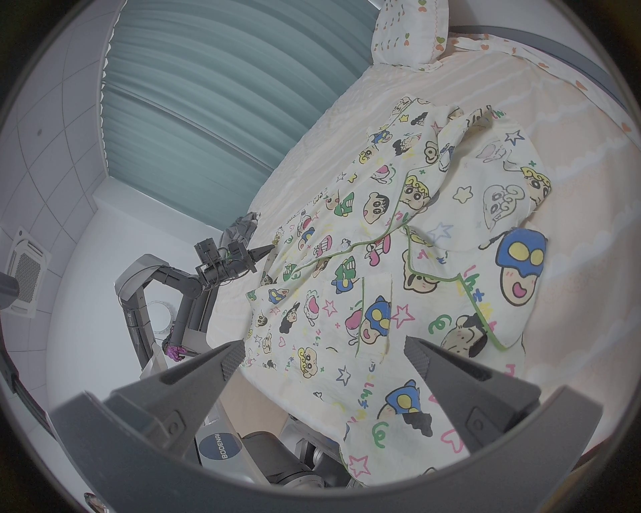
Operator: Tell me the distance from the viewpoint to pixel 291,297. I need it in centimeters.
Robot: ~31.8 cm.
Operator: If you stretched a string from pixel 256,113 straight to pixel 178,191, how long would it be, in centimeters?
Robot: ~162.1 cm.
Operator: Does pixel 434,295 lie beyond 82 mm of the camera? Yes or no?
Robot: Yes.
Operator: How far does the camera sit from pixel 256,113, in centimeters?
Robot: ~116.4 cm.
